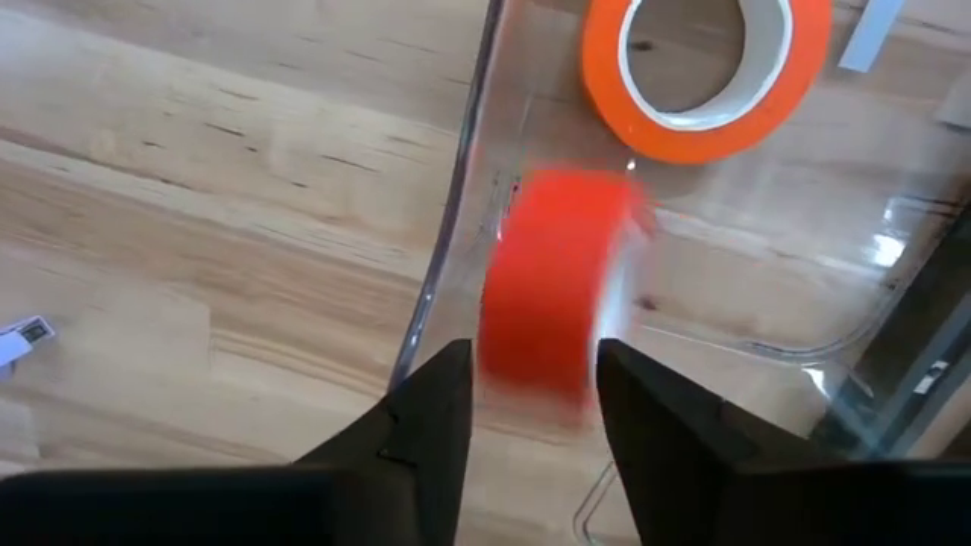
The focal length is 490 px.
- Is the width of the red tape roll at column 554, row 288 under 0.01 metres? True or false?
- False.
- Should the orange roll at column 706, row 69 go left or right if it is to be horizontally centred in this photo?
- Left.
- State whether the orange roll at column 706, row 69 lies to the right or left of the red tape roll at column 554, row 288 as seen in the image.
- Right.
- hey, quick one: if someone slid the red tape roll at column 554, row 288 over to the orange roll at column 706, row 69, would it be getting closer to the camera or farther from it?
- Farther.
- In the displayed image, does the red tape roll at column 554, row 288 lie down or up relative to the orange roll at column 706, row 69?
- Down.
